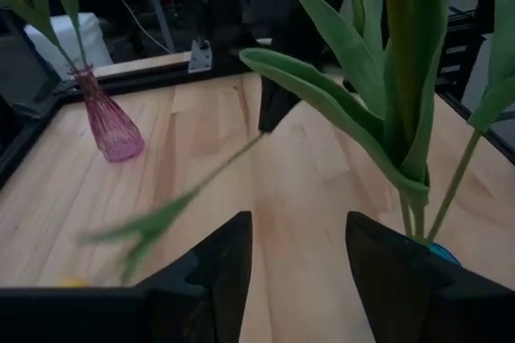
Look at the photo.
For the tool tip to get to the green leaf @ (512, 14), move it 10.6 cm to the right, 7.8 cm up and 7.2 cm forward.
